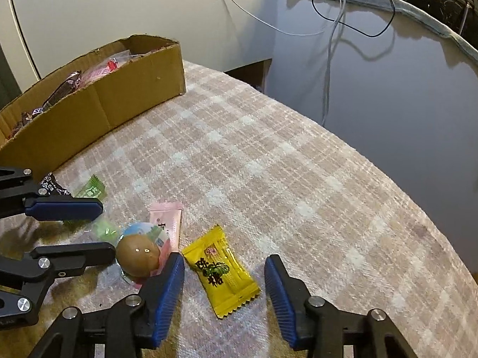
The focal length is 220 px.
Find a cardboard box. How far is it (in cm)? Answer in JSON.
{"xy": [150, 80], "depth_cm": 19.1}
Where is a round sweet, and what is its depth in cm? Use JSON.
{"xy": [136, 251], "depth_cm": 11.4}
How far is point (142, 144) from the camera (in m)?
0.19
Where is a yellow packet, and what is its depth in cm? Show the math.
Location: (229, 286)
Endpoints: (201, 282), (237, 260)
Apparent span = sqrt((237 - 201)^2 + (282 - 260)^2) = 42 px
Real span ≈ 2.4 cm
Depth = focal length * real span / apparent span = 220 * 2.4 / 42 = 12.6 cm
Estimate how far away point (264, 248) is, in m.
0.13
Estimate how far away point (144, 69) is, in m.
0.18
